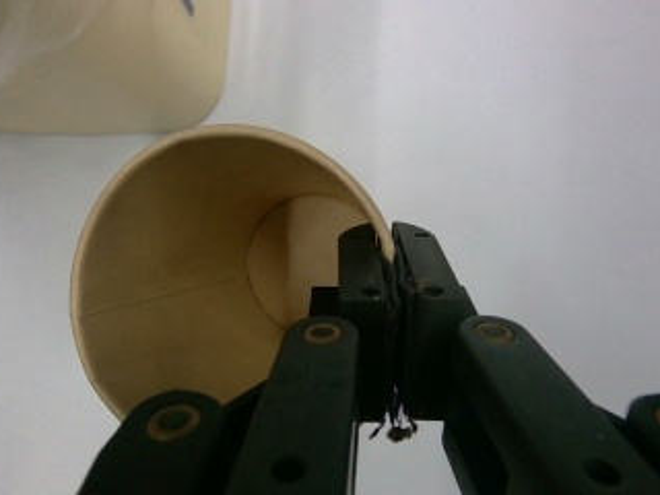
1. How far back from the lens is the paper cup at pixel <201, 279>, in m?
0.154 m
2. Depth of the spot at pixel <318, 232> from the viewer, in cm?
17.3 cm
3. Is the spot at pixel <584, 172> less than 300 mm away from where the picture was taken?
Yes
